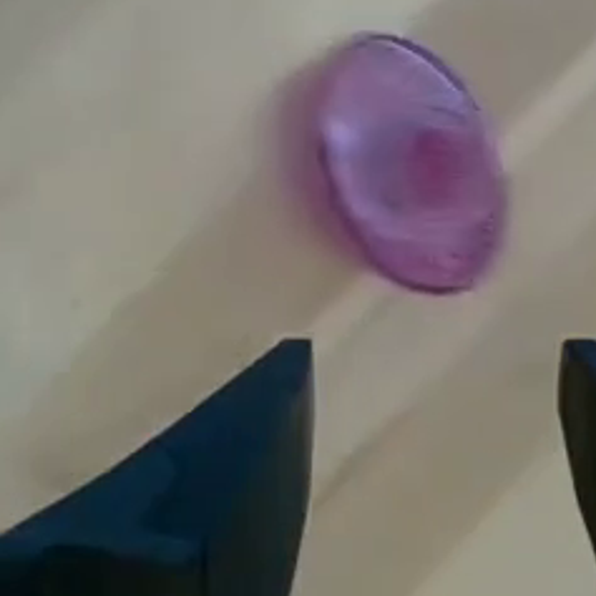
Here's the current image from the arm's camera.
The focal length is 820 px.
**Question:** How wide is the pink vase where the fingers would close on it? (in mm) Leave out the unit.
**Answer:** 42

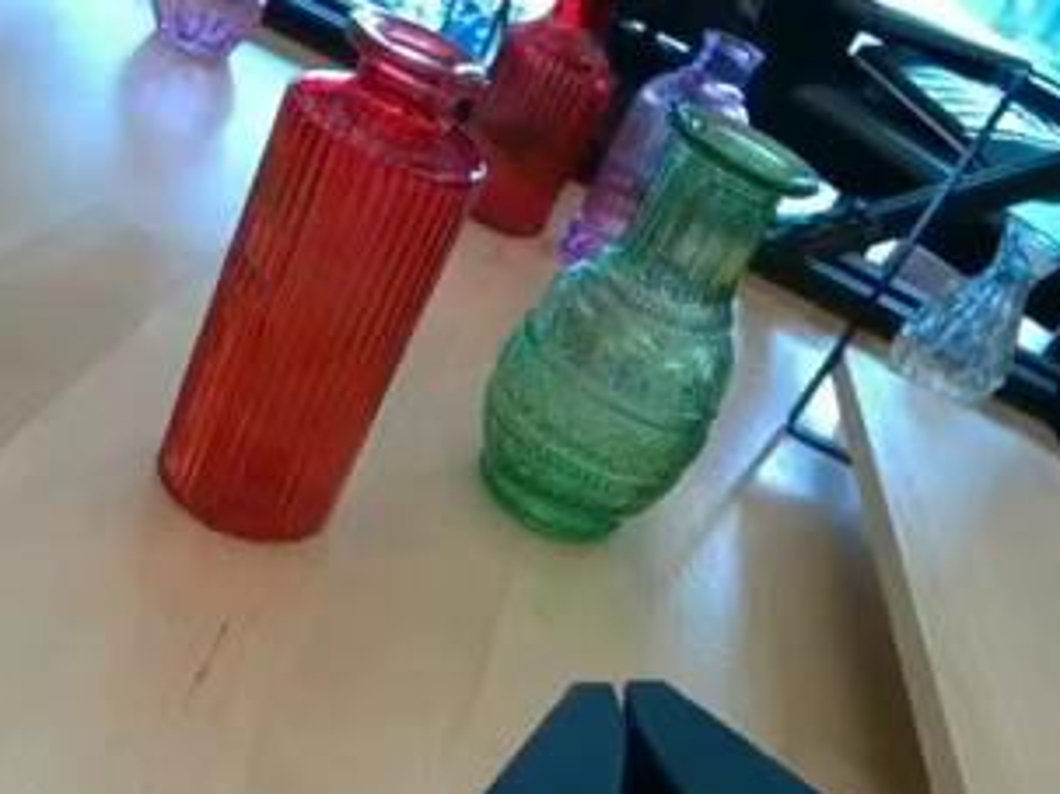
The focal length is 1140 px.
**Question:** How wide is the red ribbed vase at x=316, y=313 where the fingers would close on it? (in mm) Leave out the unit.
**Answer:** 49

